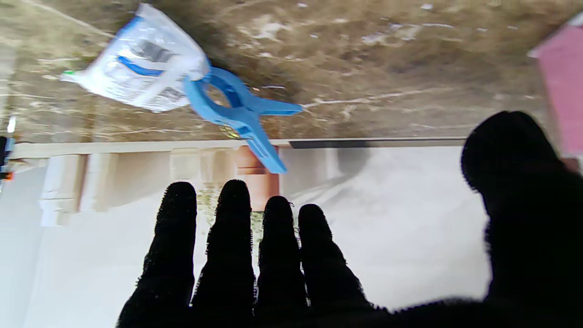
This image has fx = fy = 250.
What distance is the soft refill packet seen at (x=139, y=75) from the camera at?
22.3cm
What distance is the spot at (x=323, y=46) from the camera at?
22.6cm
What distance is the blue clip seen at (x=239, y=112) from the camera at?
27.1cm
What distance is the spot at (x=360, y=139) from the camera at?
53.1cm
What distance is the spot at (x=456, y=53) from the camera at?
23.9cm
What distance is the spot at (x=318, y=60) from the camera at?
24.8cm
